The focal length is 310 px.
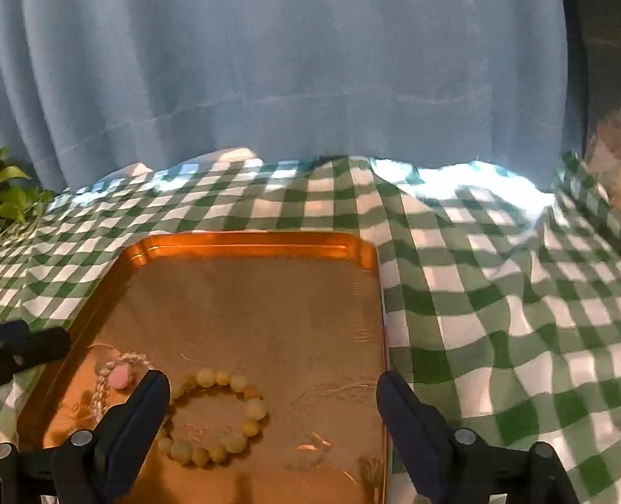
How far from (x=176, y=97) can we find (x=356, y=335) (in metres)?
0.44

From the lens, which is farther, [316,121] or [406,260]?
[316,121]

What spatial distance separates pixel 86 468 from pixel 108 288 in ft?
0.80

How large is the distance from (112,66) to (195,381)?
0.52 meters

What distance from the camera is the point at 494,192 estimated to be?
380mm

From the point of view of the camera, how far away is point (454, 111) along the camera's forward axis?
33.2 cm

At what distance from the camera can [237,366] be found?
0.619 ft

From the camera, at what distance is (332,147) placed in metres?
0.40

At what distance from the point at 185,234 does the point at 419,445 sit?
287 millimetres

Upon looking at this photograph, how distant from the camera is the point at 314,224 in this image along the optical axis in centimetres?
32.3

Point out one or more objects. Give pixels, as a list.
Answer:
- cream-bead bracelet [255,409]

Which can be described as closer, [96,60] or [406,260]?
[406,260]

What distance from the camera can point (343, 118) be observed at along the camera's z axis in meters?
0.37

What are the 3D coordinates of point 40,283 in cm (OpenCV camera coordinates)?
(-33.4, 2.8, 27.5)

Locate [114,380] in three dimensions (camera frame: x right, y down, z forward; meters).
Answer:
(-0.137, 0.088, 0.170)

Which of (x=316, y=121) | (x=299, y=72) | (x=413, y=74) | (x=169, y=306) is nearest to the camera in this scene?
(x=169, y=306)

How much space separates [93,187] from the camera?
497mm

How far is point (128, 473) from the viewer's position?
2.20 inches
